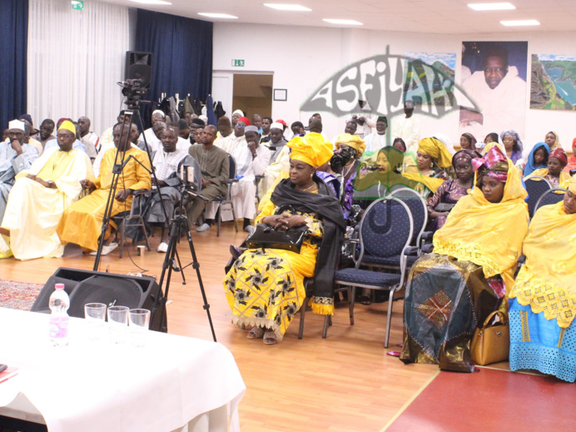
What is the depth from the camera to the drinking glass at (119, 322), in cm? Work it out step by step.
Opposite edges: (117, 305), (117, 343)
Real size across the line of sight ≈ 12.6 cm
Size in the image = 343 - 305 = 38 px
Focal length ≈ 740 px
Distance from the camera = focal length · real size / size in the image = 740 · 12.6 / 38 = 245.4 cm
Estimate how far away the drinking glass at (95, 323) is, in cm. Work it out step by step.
Opposite edges: (95, 302), (95, 340)
Real size across the line of sight ≈ 13.1 cm
Size in the image = 340 - 302 = 38 px
Distance from the camera = focal length · real size / size in the image = 740 · 13.1 / 38 = 255.1 cm
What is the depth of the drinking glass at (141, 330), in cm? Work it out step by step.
Opposite edges: (140, 308), (135, 346)
Real size across the line of sight ≈ 12.9 cm
Size in the image = √((140 - 135)² + (346 - 308)²) = 38 px
Distance from the camera = focal length · real size / size in the image = 740 · 12.9 / 38 = 251.2 cm
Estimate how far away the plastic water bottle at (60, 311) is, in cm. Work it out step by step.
Opposite edges: (59, 283), (59, 346)
Real size across the line of sight ≈ 20.9 cm
Size in the image = 346 - 283 = 63 px
Distance from the camera = focal length · real size / size in the image = 740 · 20.9 / 63 = 245.5 cm
